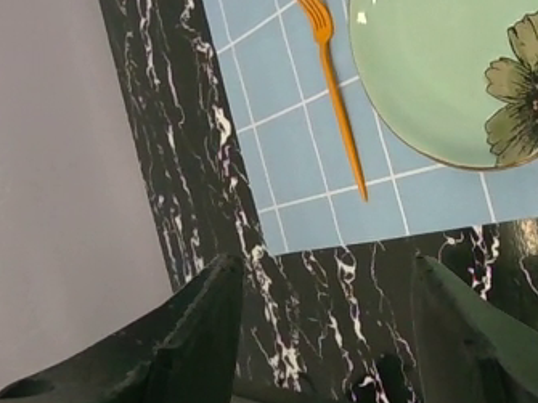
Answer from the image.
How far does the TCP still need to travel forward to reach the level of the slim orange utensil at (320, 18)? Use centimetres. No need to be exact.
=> 35 centimetres
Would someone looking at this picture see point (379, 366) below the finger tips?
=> yes
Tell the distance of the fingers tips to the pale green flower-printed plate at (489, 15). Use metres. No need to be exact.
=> 0.28 metres
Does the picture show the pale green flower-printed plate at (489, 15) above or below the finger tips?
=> above
